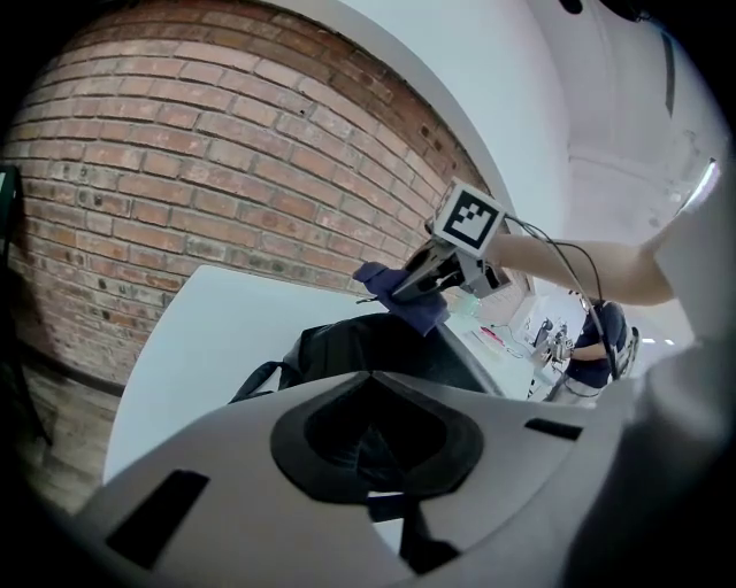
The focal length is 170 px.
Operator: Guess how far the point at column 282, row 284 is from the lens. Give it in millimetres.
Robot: 469 mm
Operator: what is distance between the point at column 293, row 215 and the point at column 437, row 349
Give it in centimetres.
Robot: 45.2 cm
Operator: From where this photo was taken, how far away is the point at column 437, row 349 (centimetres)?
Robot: 26.1 cm
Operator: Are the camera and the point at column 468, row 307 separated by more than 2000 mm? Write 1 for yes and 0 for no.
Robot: 0
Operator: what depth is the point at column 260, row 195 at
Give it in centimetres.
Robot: 35.4 cm
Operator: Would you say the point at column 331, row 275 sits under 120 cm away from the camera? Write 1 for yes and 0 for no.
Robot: 1
